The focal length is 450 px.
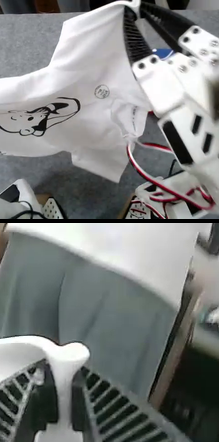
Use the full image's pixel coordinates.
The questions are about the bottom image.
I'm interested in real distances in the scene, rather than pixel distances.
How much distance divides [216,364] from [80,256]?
953 mm

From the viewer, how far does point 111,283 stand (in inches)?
28.33

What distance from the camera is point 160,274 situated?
743 millimetres

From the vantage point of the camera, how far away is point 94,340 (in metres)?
0.742

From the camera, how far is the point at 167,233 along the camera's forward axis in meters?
0.729

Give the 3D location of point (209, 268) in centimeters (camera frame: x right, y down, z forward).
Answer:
(42.3, -27.3, 191.4)

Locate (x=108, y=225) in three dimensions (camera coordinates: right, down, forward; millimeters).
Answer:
(-1, -172, 714)

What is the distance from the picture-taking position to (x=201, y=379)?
5.208 ft

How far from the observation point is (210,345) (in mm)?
1454

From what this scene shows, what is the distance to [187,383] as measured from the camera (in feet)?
5.257

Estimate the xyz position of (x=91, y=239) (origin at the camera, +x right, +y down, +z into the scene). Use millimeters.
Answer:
(-29, -151, 721)

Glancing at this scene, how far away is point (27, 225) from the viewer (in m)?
0.748

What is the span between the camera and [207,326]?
5.327 feet
